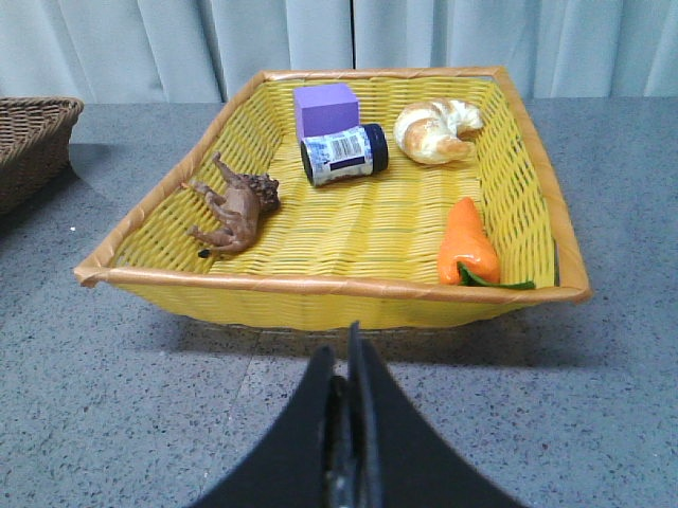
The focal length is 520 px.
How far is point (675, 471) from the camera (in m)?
0.26
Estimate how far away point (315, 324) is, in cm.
33.6
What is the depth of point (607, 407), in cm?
29.6
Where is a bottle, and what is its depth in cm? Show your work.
Location: (356, 150)
Opposite edges: (303, 163), (386, 145)
Size in the image = sqrt((386 - 303)^2 + (163 - 145)^2) = 85 px
Real size ≈ 8.2 cm
Distance = focal length * real size / size in the image = 520 * 8.2 / 85 = 50.2 cm
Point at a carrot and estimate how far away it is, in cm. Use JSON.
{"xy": [467, 246], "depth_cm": 34.5}
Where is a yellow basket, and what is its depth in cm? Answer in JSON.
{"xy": [344, 254], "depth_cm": 41.2}
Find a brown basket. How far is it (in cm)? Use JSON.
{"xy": [24, 119], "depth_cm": 61.0}
